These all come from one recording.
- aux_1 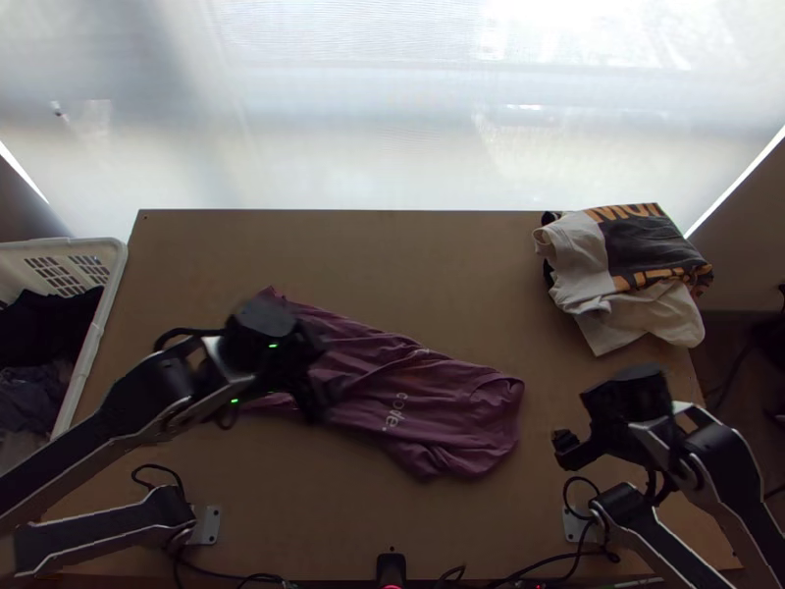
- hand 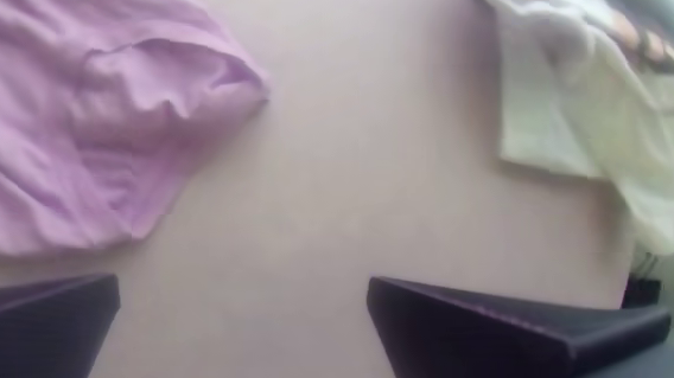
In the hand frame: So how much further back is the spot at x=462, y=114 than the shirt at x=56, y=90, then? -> 3.3 in.
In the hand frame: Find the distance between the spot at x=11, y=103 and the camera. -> 7.4 in.
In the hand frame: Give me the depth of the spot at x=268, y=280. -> 8.9 in.
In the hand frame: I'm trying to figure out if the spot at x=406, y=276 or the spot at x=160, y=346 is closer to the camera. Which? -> The spot at x=160, y=346.
